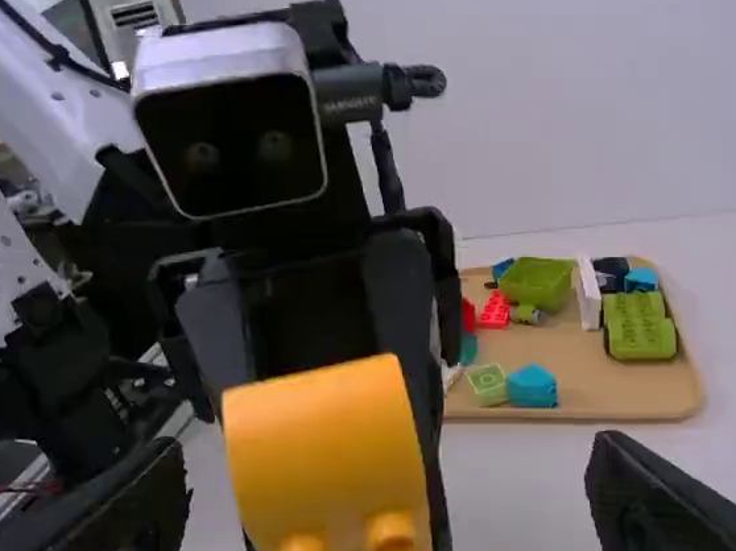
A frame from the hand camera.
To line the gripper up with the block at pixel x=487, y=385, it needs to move 8.9 centimeters right.
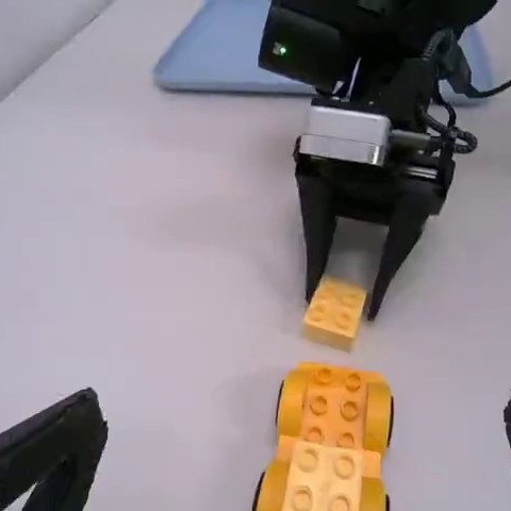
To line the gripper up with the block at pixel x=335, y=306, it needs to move 1.9 centimeters right.
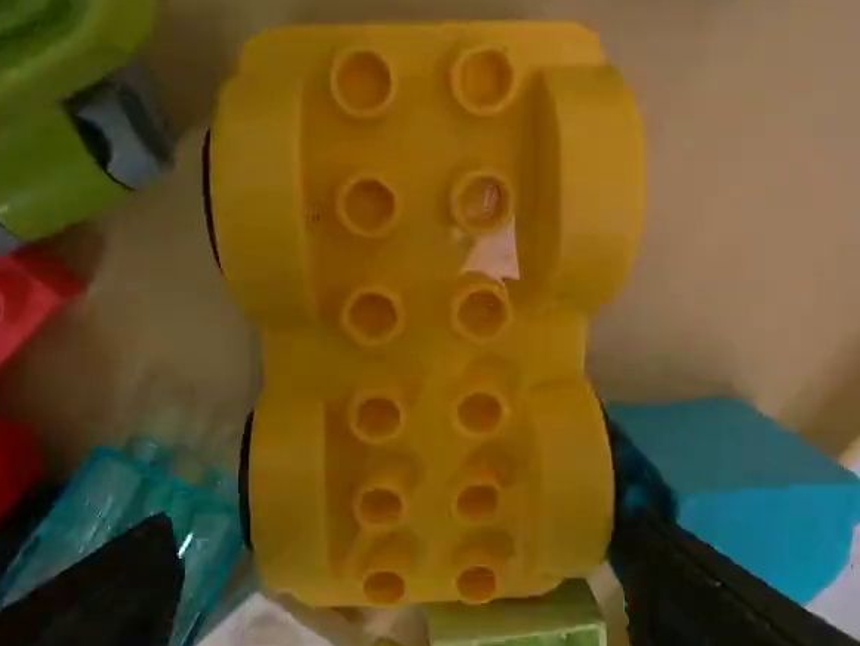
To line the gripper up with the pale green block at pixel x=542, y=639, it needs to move 2.6 centimeters right.
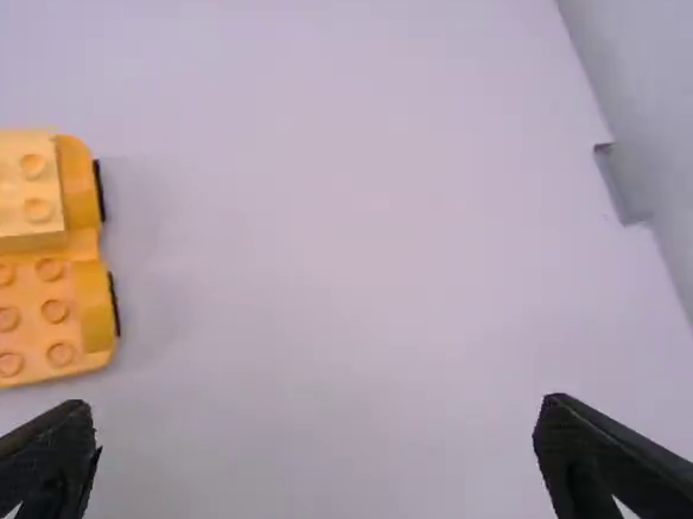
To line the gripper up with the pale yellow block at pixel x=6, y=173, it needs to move 10.6 centimeters left.
